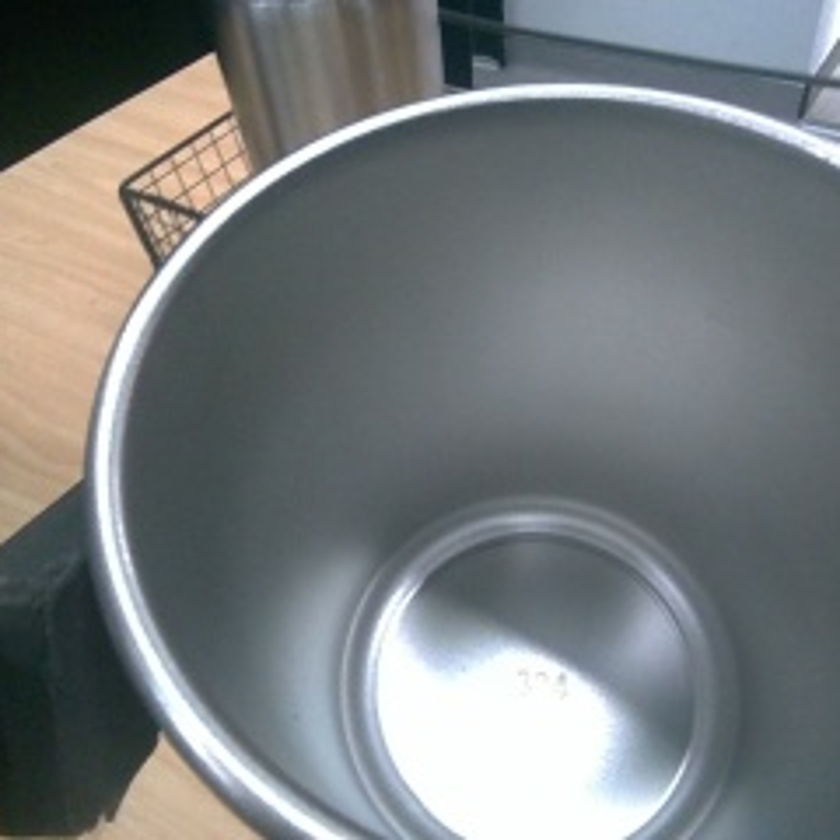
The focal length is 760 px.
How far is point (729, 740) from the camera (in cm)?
10.0
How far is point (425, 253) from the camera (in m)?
0.094
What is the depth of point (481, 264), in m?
0.097
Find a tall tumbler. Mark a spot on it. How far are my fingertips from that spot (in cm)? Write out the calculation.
Where the fingertips would meet: at (552, 463), depth: about 11.2 cm
Tall tumbler: at (327, 61), depth: about 26.7 cm
Ahead = object depth - fingertip depth = 26.7 - 11.2 = 15.5 cm
Right of the fingertips: about -6.7 cm
Down from the fingertips: about -13.2 cm
Straight-line distance = sqrt(ahead^2 + right^2 + down^2) = sqrt(15.5^2 + (-6.7)^2 + (-13.2)^2) = 21.4 cm
